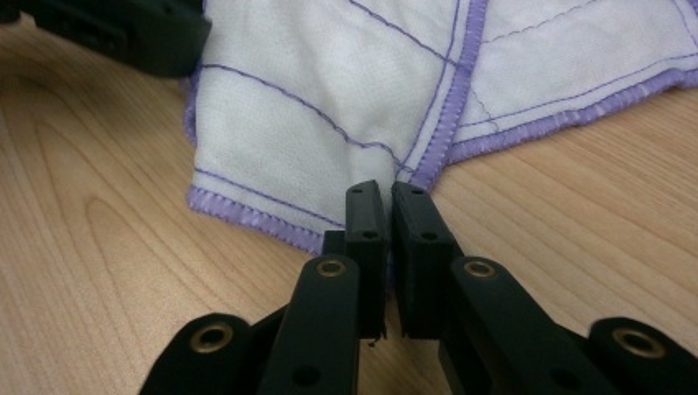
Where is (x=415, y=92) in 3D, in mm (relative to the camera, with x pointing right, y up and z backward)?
(22, 35, -119)

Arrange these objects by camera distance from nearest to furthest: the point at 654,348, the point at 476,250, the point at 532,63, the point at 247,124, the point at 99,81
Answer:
the point at 654,348 < the point at 247,124 < the point at 476,250 < the point at 532,63 < the point at 99,81

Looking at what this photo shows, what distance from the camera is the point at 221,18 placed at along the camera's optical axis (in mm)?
94

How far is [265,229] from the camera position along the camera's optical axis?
0.300 ft

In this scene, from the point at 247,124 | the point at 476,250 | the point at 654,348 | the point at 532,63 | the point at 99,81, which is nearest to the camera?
the point at 654,348

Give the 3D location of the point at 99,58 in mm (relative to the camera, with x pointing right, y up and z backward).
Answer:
(-114, 64, -163)

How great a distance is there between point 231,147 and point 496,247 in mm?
83

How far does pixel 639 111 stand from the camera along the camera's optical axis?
133 mm

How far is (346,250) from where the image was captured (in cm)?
7.4

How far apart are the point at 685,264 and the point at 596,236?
0.080ft

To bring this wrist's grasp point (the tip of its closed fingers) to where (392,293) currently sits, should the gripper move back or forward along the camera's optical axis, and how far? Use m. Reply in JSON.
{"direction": "back", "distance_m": 0.023}

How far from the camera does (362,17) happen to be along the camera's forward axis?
0.394ft

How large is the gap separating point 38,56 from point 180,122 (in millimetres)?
89

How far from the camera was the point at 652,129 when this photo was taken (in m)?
0.129

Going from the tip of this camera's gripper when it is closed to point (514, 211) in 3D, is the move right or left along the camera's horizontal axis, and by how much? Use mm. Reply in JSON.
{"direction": "right", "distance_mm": 45}

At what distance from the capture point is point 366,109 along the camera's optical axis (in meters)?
0.114

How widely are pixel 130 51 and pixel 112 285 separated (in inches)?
2.75

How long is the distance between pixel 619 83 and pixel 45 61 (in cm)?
24.2

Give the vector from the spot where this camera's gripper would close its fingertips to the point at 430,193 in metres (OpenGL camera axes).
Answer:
(0.019, 0.008, -0.008)

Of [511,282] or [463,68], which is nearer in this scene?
[511,282]

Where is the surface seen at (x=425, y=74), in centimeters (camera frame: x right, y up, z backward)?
(2.6, 4.2, -12.2)

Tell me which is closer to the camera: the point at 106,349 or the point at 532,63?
the point at 106,349

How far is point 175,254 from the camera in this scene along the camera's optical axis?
0.114 meters

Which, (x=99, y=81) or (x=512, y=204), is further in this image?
(x=99, y=81)

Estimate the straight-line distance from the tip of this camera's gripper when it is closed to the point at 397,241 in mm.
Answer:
27

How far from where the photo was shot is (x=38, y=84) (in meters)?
0.156

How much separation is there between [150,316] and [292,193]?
0.192 feet
